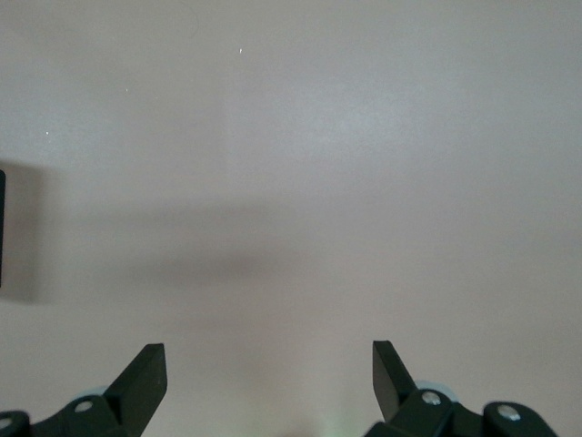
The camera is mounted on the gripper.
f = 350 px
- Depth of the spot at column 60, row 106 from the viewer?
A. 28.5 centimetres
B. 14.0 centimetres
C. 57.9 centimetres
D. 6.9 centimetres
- C
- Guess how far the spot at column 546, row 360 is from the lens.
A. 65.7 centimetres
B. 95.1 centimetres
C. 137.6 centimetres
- A
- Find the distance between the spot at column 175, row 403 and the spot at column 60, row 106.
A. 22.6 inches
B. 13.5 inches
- A
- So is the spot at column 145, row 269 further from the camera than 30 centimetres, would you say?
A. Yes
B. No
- A
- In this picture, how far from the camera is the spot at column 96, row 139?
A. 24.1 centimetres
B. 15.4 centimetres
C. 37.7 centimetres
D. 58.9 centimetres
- D
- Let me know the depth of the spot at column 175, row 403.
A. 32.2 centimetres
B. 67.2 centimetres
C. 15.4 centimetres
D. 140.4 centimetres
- B
